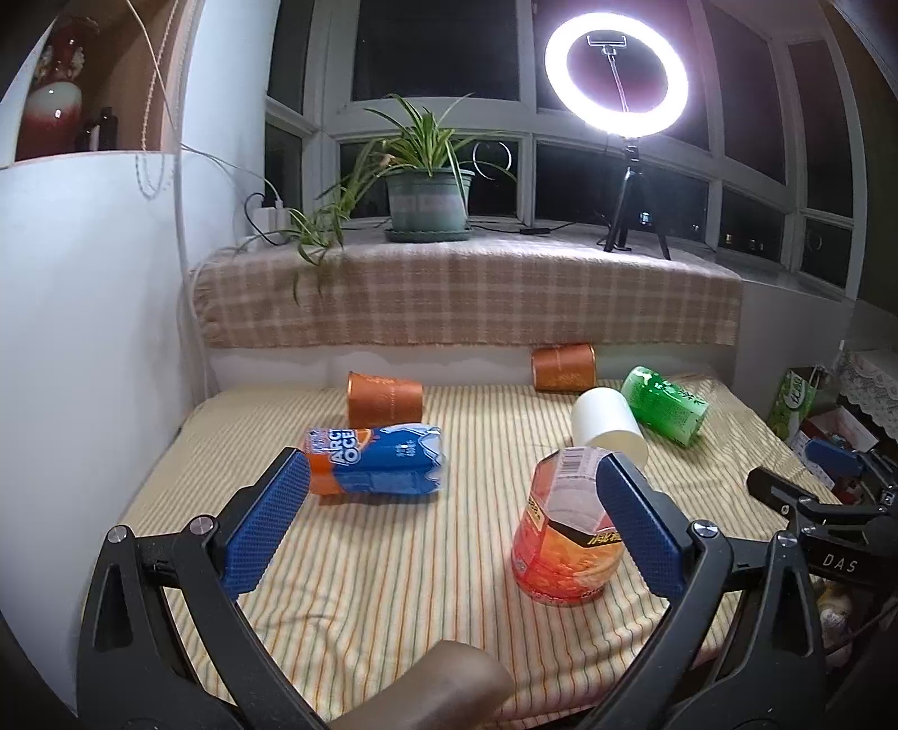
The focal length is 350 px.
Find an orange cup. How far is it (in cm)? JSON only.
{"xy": [375, 401], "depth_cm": 36.1}
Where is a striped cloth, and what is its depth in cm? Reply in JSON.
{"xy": [366, 581], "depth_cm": 21.4}
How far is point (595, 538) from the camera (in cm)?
16.1
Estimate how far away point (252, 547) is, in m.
0.063
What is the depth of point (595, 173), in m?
1.041
